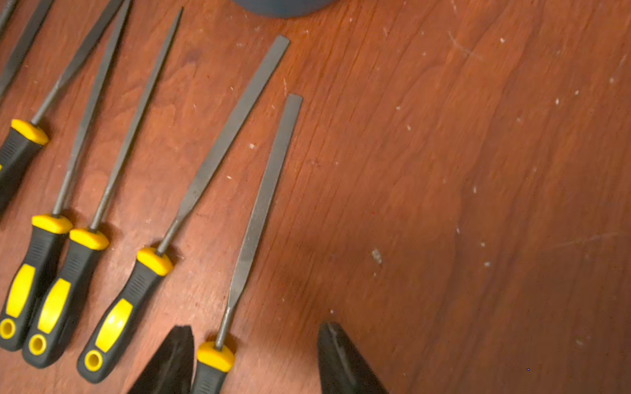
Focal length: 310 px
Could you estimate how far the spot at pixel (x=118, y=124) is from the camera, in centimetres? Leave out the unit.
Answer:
14.2
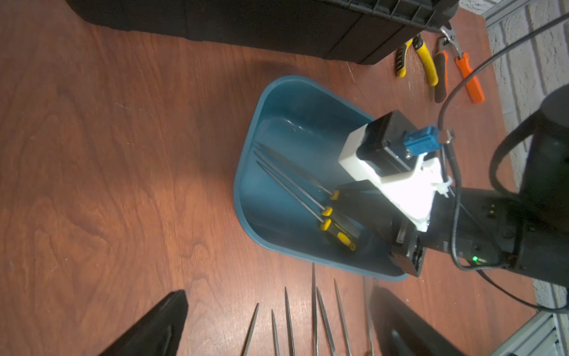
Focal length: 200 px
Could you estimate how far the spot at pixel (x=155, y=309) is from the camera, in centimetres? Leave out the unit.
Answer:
7.3
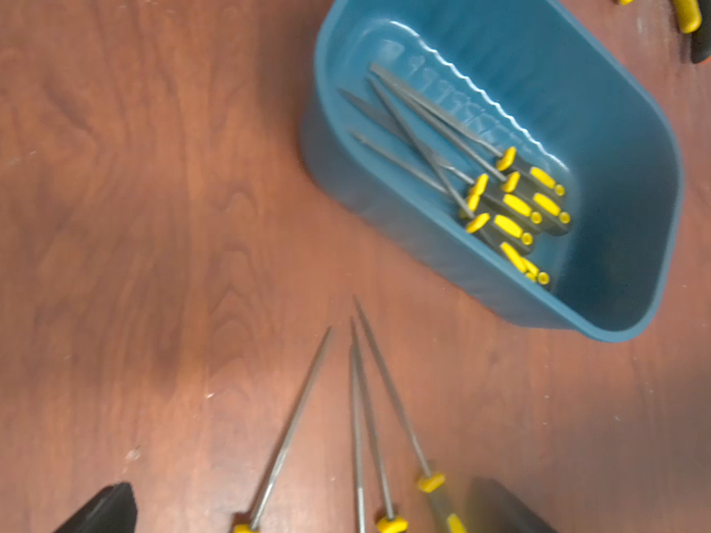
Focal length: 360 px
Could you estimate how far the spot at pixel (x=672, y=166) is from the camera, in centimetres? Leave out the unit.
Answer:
27.6
